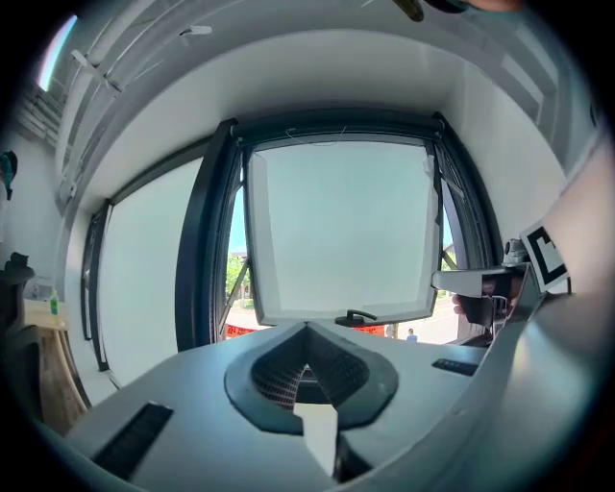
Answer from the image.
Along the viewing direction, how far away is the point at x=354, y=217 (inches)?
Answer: 21.0 inches
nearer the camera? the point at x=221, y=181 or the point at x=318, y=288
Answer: the point at x=221, y=181
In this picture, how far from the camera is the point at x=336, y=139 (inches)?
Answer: 19.1 inches
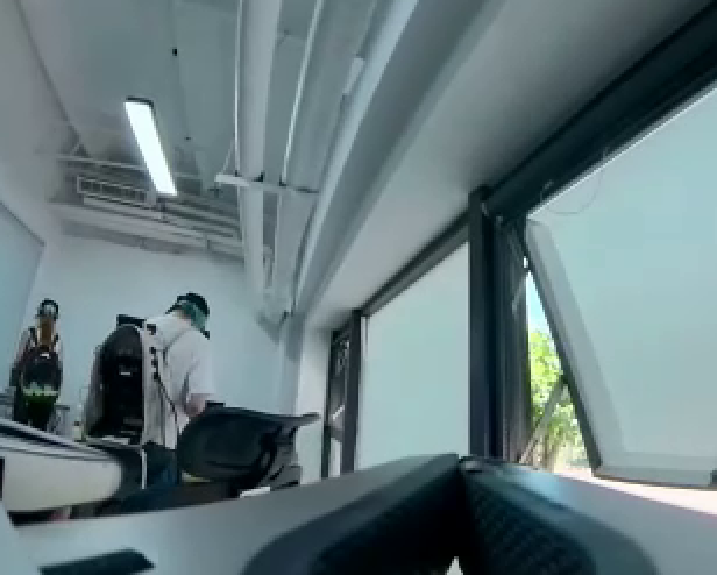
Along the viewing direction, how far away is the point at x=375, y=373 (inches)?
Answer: 85.7 inches
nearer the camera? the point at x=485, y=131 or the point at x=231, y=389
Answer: the point at x=485, y=131
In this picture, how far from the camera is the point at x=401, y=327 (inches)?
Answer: 71.6 inches
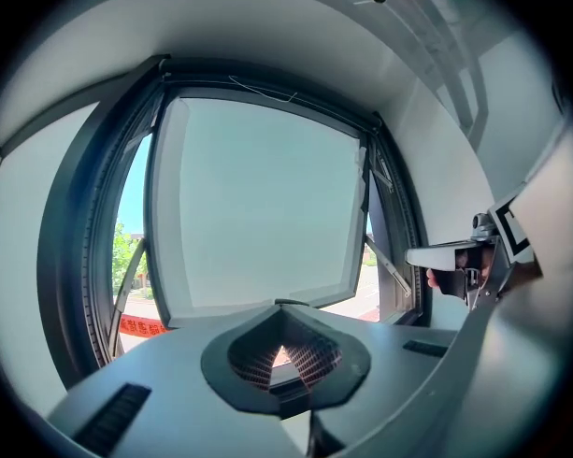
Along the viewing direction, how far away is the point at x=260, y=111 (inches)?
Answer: 15.6 inches
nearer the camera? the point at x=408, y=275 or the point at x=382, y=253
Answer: the point at x=408, y=275
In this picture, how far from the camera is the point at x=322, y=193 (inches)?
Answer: 20.5 inches
